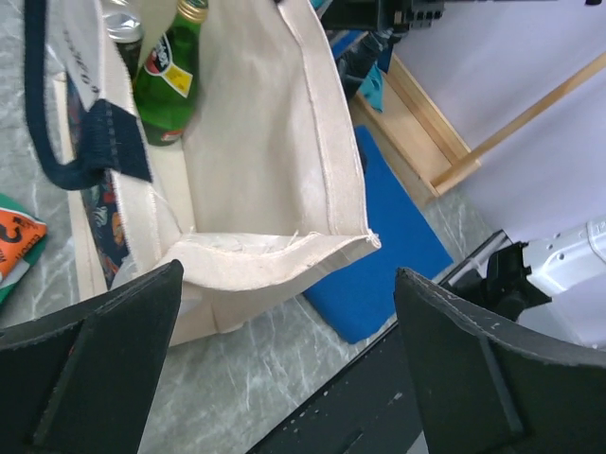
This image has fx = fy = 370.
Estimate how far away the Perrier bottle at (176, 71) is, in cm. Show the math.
Actual size ≈ 5.7 cm
Edge pixels: (142, 68), (198, 74)
Size in pixels = √((198 − 142)² + (74 − 68)²) = 56 px
Distance from the camera = focal length × actual size ÷ size in pixels = 370 × 5.7 ÷ 56 = 37.7 cm
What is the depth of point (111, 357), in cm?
9.5
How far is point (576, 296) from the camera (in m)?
0.75
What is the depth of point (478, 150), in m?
0.66
